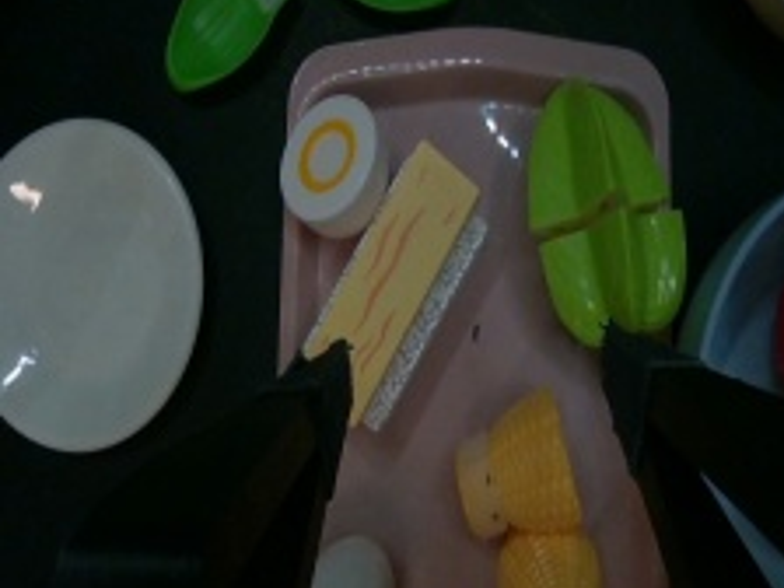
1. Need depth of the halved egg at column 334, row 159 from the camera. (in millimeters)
211mm.
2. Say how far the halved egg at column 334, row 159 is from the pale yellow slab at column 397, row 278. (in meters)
0.04m.
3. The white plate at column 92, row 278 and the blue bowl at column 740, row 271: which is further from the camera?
The white plate.
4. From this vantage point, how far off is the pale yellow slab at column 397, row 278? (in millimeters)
211mm.
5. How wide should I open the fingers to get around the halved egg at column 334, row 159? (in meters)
0.04m.
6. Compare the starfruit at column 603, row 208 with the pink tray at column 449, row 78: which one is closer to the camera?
The starfruit.
